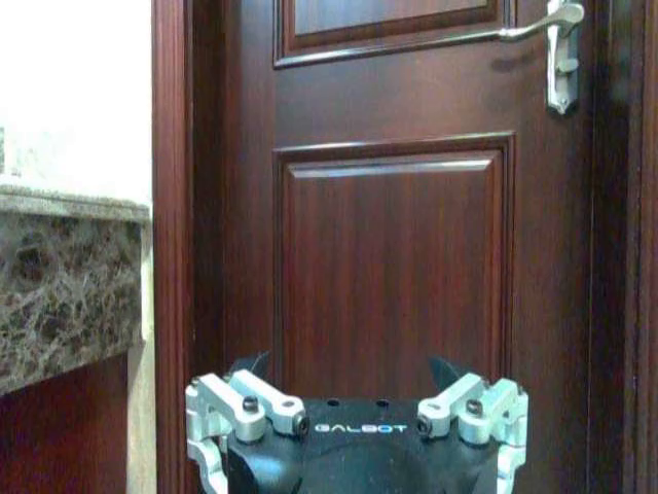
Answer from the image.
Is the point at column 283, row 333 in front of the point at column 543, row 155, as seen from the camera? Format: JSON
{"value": false}
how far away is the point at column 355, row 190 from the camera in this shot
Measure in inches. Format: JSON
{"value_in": 24.0}
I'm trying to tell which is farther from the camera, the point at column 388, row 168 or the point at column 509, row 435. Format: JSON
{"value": "point at column 388, row 168"}
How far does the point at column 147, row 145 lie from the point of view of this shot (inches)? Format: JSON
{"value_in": 23.6}
